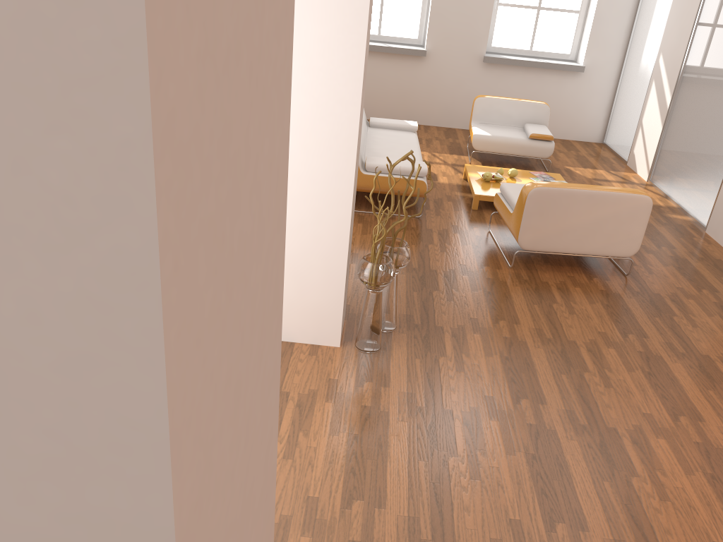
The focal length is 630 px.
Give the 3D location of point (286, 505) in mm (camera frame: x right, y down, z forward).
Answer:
(-292, 910, 2428)

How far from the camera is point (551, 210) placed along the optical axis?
4406 millimetres

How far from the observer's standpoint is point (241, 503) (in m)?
0.78

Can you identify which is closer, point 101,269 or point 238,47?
point 101,269

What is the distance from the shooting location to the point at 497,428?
9.73ft

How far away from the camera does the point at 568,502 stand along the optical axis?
2.58 meters

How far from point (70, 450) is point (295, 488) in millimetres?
2185

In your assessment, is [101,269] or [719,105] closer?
[101,269]

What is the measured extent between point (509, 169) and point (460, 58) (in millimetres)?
2589

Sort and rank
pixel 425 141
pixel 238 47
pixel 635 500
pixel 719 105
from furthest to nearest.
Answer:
pixel 425 141, pixel 719 105, pixel 635 500, pixel 238 47

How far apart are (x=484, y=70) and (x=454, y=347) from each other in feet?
19.4

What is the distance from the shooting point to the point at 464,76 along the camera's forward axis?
335 inches

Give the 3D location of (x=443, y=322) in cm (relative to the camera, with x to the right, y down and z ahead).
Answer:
(50, 31, 383)

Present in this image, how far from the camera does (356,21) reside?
9.01ft

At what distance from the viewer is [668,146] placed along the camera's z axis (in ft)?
22.1

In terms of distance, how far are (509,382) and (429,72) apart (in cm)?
616

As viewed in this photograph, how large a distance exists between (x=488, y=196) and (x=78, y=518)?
545cm

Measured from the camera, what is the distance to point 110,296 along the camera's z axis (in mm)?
400

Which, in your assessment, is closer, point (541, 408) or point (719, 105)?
point (541, 408)

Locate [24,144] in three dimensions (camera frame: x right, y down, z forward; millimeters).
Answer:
(-194, -73, 360)

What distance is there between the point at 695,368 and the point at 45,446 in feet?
12.6

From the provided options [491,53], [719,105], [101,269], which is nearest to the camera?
[101,269]

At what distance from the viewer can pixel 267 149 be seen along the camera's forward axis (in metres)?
0.70
